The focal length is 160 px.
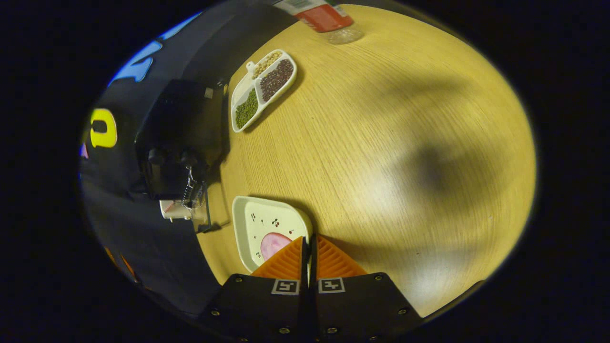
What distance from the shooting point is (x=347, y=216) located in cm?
12.4

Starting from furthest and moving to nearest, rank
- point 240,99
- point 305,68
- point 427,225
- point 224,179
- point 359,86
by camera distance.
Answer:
point 224,179, point 240,99, point 305,68, point 359,86, point 427,225

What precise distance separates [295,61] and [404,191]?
0.770 feet

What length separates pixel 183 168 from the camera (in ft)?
0.813

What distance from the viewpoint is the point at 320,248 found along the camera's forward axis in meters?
0.114

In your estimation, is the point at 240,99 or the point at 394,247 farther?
the point at 240,99

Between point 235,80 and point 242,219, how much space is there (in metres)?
0.406

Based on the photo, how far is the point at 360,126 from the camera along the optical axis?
4.61 inches

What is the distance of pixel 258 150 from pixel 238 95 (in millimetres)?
154

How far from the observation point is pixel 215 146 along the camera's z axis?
0.824 feet

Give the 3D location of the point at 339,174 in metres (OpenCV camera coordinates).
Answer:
(0.030, -0.001, 0.131)

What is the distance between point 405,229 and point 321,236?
0.266 feet

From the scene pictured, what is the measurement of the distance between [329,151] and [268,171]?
92mm

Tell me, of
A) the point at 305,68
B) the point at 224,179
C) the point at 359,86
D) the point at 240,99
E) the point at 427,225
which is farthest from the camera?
the point at 224,179

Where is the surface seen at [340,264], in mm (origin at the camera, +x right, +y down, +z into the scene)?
(25, 72, 88)

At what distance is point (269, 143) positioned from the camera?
0.192 metres

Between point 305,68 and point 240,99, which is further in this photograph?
point 240,99

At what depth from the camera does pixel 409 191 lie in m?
0.093

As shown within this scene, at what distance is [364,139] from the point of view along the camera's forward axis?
11.5 centimetres

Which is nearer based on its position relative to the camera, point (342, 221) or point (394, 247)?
point (394, 247)

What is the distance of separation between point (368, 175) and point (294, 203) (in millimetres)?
86

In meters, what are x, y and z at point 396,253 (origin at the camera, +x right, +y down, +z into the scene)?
(0.076, 0.074, 0.093)

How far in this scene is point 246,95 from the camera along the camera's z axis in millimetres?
222
